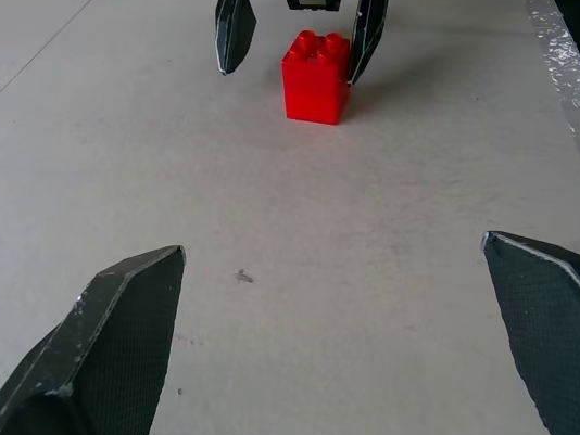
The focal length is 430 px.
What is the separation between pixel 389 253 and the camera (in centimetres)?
19.0

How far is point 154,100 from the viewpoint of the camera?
28.9cm

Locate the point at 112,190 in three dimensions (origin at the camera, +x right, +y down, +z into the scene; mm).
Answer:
(-97, -15, 236)

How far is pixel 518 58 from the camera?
28.0cm

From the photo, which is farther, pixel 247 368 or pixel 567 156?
pixel 567 156

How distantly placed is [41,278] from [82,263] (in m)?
0.020

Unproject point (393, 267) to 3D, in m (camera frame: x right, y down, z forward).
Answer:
(0.045, 0.022, 0.185)

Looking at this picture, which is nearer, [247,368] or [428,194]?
[247,368]

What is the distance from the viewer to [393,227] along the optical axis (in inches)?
7.86

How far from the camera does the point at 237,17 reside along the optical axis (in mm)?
262

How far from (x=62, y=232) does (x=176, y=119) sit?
98mm

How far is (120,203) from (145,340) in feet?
0.552

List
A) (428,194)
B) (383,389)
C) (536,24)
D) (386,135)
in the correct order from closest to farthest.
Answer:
(383,389), (428,194), (386,135), (536,24)

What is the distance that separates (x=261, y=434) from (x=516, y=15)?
331 millimetres

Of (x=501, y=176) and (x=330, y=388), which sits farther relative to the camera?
(x=501, y=176)

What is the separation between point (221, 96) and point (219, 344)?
0.569ft

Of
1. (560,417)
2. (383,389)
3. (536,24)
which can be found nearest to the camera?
(560,417)

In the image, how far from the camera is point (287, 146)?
0.802 ft

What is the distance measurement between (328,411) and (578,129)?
202 mm

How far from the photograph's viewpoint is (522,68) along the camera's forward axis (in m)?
0.272

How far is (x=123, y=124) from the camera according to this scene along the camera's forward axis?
0.276 metres

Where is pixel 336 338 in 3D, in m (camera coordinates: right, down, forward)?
(0.018, 0.048, 0.166)

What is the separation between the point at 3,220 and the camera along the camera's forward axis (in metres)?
0.231
